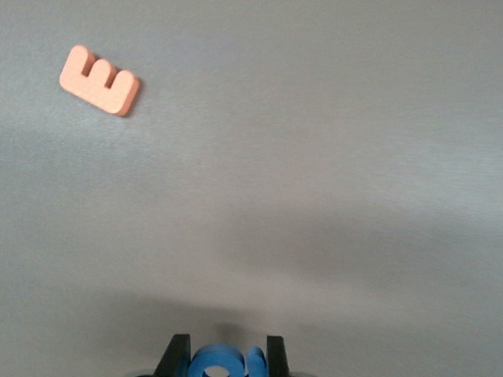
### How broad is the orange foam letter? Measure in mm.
20 mm

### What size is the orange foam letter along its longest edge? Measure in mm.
33 mm

